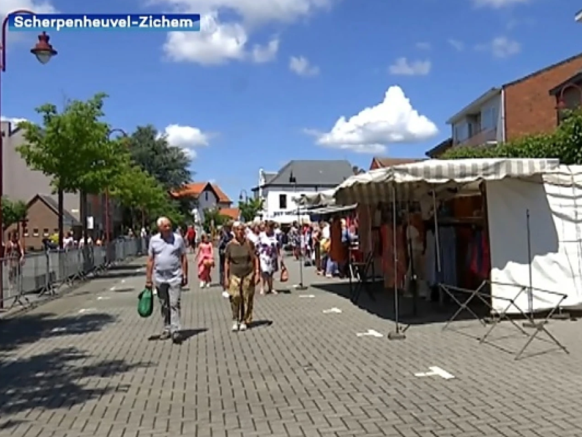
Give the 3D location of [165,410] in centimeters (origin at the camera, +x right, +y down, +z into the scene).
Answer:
(-114, 175, 754)

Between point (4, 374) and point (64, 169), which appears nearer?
point (4, 374)

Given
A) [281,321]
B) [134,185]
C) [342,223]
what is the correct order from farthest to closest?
[134,185] > [342,223] > [281,321]

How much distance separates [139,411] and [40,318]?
9692 mm

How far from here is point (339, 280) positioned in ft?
79.2

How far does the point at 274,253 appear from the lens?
67.2ft

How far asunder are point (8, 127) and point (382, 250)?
186 ft

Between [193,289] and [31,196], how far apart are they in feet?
170

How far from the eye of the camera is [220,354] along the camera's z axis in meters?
10.9

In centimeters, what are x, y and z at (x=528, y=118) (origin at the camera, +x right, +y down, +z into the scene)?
(1476, -619, 5017)

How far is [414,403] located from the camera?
7.36 metres

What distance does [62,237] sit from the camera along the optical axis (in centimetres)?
3180

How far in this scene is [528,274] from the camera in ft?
42.4

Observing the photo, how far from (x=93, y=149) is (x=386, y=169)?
19.5 m

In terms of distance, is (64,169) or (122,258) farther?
(122,258)

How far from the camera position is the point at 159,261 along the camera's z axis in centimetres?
1214

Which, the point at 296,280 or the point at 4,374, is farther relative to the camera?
the point at 296,280

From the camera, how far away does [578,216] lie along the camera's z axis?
13072 mm

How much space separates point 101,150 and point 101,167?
75 centimetres

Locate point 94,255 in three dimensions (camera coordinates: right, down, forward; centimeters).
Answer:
(-756, 143, 3203)

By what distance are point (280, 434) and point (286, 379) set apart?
232cm

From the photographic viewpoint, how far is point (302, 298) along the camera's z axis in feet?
61.3

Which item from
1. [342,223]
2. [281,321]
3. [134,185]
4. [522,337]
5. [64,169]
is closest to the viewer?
[522,337]
